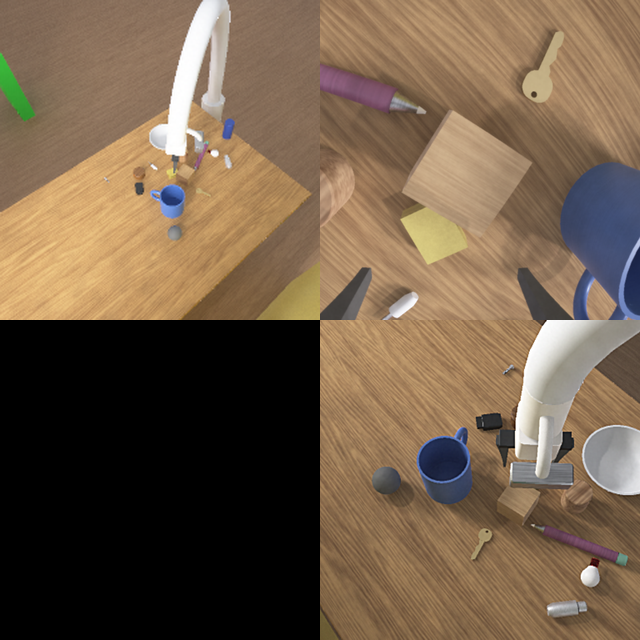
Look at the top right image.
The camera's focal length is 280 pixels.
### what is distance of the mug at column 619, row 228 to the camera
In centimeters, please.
~12.7 cm

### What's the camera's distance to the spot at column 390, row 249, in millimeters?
~177 mm

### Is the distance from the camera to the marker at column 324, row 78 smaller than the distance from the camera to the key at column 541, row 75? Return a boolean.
true

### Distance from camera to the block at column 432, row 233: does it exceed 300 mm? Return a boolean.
false

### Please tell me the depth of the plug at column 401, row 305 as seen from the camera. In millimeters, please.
~176 mm

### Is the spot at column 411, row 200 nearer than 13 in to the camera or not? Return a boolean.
true

